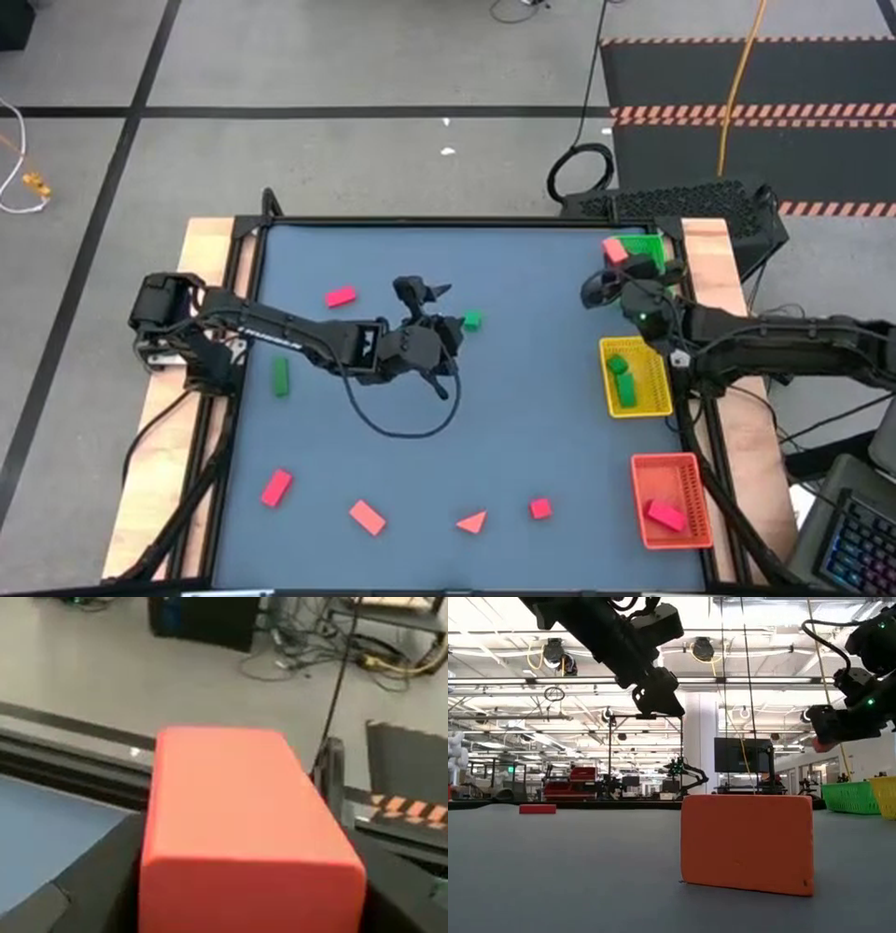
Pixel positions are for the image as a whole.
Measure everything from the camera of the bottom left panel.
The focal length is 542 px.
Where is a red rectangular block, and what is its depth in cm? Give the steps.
Location: (243, 877)
Edge pixels: (139, 878), (365, 891)
Span in the image = sqrt((365 - 139)^2 + (891 - 878)^2) = 226 px
True span: about 3.1 cm
Distance = focal length * true span / span in the image = 542 * 3.1 / 226 = 7.4 cm
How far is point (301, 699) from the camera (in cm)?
211.2
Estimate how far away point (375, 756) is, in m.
1.877
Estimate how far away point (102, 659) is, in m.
2.093
